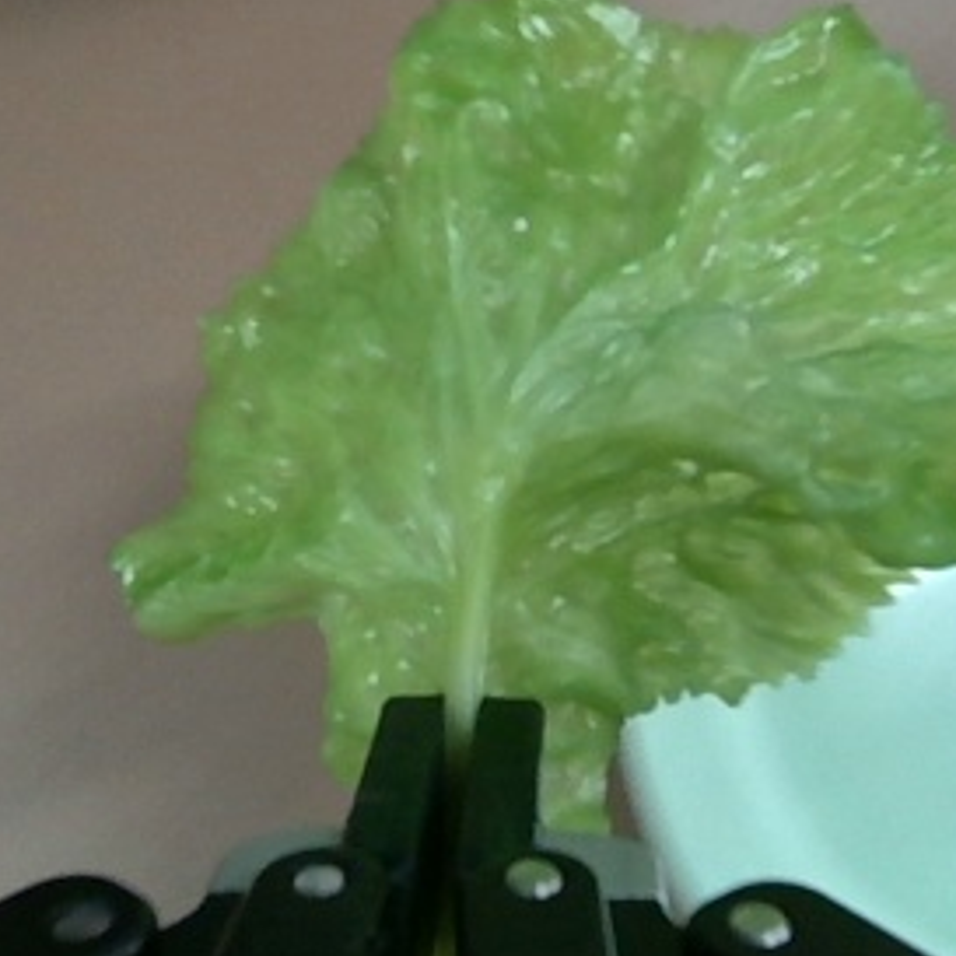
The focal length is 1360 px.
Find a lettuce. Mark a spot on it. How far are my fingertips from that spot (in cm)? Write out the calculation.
Where the fingertips would meet: at (458, 829), depth ≈ 16.4 cm
Lettuce: at (660, 344), depth ≈ 18.1 cm
Forward = object depth - fingertip depth = 18.1 - 16.4 = 1.7 cm
Right of the fingertips ≈ 2.6 cm
Down from the fingertips ≈ -5.8 cm
Total distance = sqrt(forward^2 + right^2 + down^2) = sqrt(1.7^2 + 2.6^2 + (-5.8)^2) = 6.6 cm
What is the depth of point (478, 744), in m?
0.150
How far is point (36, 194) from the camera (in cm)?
32.8
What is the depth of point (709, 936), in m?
0.109
